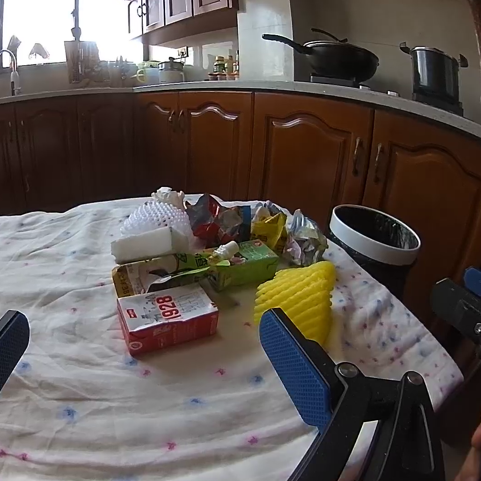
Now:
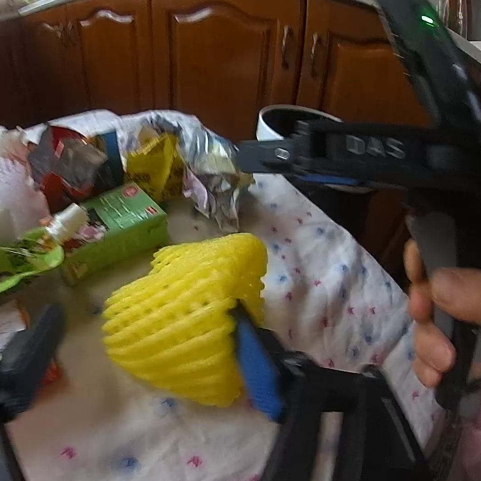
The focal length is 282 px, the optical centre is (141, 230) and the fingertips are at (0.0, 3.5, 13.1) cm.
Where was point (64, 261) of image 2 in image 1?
[227, 268]
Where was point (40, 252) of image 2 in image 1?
[212, 262]
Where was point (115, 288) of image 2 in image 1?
[245, 295]
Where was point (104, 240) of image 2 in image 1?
[245, 264]
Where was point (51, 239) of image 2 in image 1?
[218, 256]
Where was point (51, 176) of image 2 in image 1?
[213, 224]
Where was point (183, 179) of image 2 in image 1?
[287, 242]
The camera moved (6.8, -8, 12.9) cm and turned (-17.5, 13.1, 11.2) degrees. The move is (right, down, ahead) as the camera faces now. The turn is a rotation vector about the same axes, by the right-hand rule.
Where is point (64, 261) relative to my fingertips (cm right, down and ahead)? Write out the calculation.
Same point in image 1: (227, 268)
Lens distortion: too large to triangulate
Depth ≈ 17.6 cm
Right of the camera = (x - centre x) · depth / focal length = (64 - 141) · 17.6 / 282 = -4.8 cm
Down from the camera = (y - centre y) · depth / focal length = (261 - 230) · 17.6 / 282 = 1.9 cm
From the fingertips = (right, down, depth) - fingertips = (-4.8, 1.9, 17.6) - (0.0, 3.5, 13.1) = (-4.8, -1.6, 4.5) cm
Is that point where the fingertips would close? no
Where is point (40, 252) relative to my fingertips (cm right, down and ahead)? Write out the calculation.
Same point in image 1: (212, 262)
Lens distortion: too large to triangulate
Depth ≈ 16.8 cm
Right of the camera ≈ -6.3 cm
Down from the camera ≈ 1.4 cm
From the fingertips = (right, down, depth) - fingertips = (-6.3, 1.4, 16.8) - (0.0, 3.5, 13.1) = (-6.3, -2.1, 3.7) cm
Is that point where the fingertips would close? no
